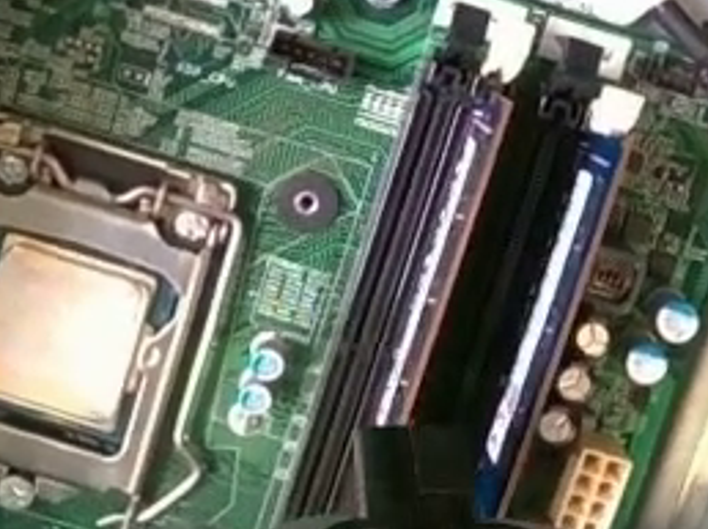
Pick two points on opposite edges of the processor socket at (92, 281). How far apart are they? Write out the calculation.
Actual size ≈ 6.6 cm
Endpoints: (48, 475), (122, 149)
Size in pixels = √((122 - 48)² + (475 - 149)²) = 334 px
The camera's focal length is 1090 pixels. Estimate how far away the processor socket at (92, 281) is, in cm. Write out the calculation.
Distance = focal length × actual size / size in pixels = 1090 × 6.6 / 334 = 21.5 cm
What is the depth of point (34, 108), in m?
0.208
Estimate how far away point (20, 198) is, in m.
0.205
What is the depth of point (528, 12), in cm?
20.2
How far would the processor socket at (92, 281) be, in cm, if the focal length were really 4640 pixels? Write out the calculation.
Distance = focal length × actual size / size in pixels = 4640 × 6.6 / 334 = 91.7 cm
